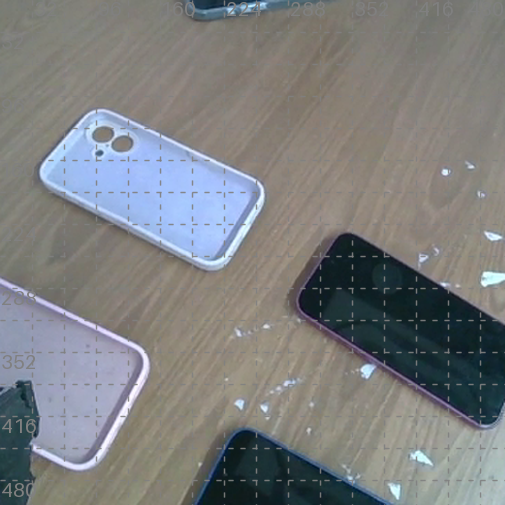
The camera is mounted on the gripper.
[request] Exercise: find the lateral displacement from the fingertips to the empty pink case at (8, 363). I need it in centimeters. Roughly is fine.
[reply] The left/right gap between the gripper fingers and the empty pink case at (8, 363) measures 16 cm left.
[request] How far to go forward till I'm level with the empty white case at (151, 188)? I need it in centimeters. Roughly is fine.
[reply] The axial distance from the jaws to the empty white case at (151, 188) is 29 cm.
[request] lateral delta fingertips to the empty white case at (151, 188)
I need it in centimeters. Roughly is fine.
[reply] The lateral offset of the empty white case at (151, 188) from the gripper fingertips is 9 cm left.
